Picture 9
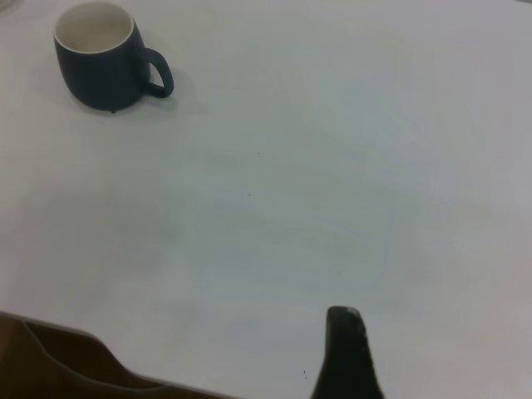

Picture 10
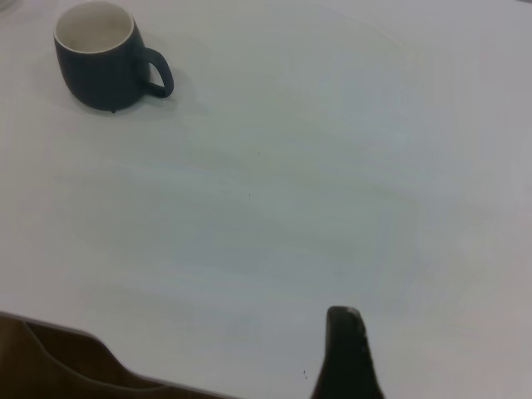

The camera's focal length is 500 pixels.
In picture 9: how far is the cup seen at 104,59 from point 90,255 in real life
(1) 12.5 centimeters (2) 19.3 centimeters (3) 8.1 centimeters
2
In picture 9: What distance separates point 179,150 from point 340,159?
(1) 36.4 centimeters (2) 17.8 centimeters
2
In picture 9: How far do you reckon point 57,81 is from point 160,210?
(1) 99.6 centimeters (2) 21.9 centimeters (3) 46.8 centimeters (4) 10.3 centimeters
2
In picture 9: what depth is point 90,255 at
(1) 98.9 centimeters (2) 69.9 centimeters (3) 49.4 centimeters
3
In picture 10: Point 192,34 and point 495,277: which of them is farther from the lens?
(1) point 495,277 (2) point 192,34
2
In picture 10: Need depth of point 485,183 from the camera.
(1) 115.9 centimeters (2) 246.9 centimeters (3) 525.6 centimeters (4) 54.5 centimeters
4
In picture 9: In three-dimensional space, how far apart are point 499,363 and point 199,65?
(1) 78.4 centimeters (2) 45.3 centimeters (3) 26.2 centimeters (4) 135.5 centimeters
2
